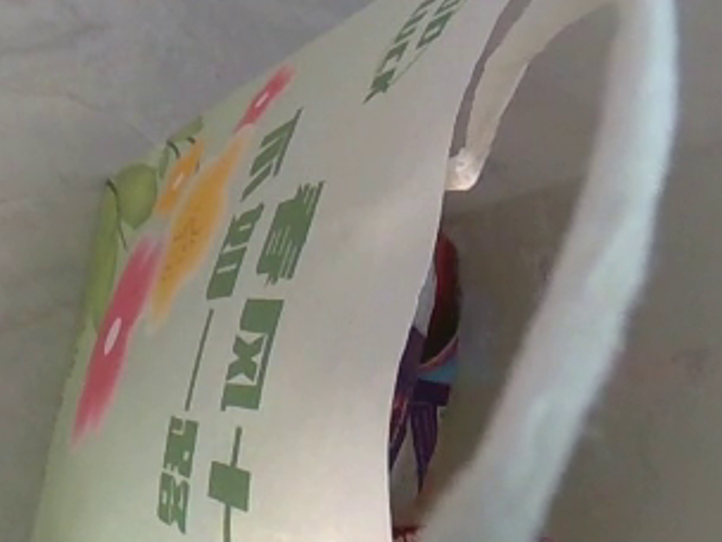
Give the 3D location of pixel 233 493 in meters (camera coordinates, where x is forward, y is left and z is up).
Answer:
(0.139, 0.019, -0.033)

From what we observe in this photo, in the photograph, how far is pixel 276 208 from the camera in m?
0.168

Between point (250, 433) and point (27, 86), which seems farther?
point (27, 86)

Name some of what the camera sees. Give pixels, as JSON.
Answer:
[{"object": "white cord handle", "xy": [545, 367]}]

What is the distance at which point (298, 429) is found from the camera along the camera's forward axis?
130 mm

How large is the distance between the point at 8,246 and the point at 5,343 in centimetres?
3.7

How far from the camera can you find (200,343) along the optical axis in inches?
6.77

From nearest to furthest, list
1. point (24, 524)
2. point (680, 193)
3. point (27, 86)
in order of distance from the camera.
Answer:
point (680, 193)
point (24, 524)
point (27, 86)

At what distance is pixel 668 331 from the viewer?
0.924 feet

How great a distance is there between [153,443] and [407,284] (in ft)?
0.254

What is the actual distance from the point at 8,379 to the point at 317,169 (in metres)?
0.224

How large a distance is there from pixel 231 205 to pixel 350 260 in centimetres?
6.5

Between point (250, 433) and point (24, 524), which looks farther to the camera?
point (24, 524)

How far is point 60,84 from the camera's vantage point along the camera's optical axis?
365 millimetres

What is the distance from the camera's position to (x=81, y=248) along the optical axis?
36.0cm

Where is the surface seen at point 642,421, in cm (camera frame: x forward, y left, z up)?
(28.7, -8.2, -4.4)

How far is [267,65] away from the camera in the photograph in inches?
16.66

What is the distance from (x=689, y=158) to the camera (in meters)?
0.259
